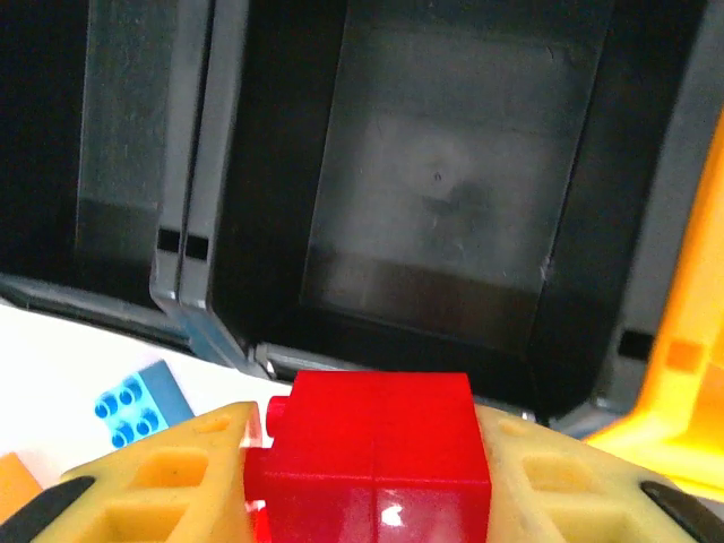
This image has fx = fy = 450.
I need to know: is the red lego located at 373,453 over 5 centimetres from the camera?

yes

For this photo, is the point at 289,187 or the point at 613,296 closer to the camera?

The point at 613,296 is the nearer one.

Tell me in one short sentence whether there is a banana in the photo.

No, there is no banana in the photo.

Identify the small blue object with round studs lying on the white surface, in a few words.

A toy building brick

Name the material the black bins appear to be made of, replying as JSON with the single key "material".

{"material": "plastic"}

